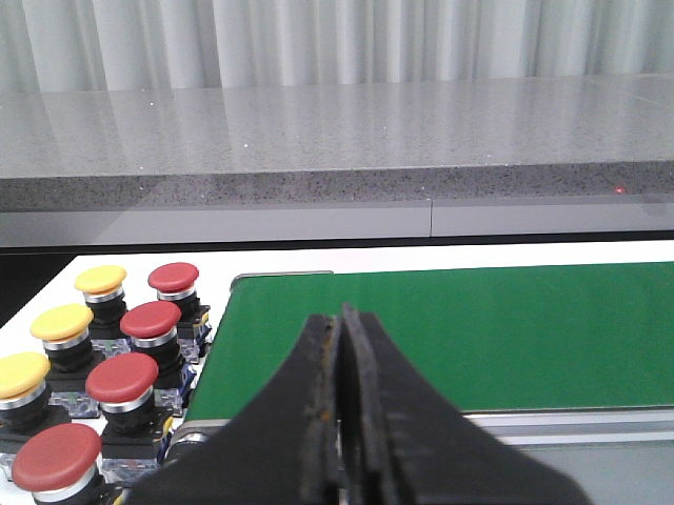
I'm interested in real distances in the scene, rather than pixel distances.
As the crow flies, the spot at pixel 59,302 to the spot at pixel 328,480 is 53.0 cm.
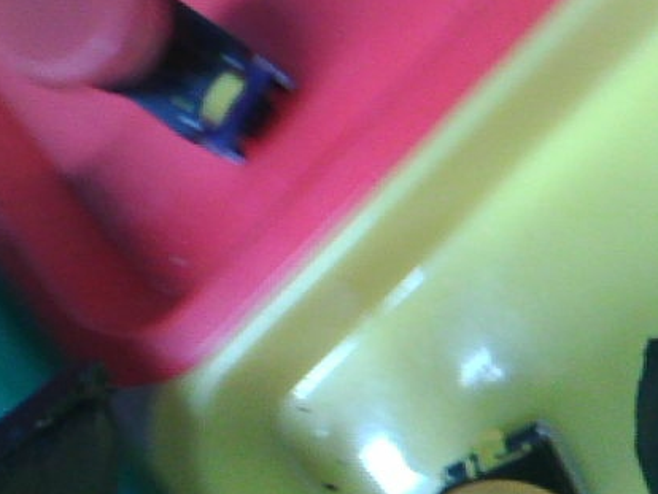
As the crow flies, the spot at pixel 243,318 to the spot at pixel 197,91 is 5.7 cm.
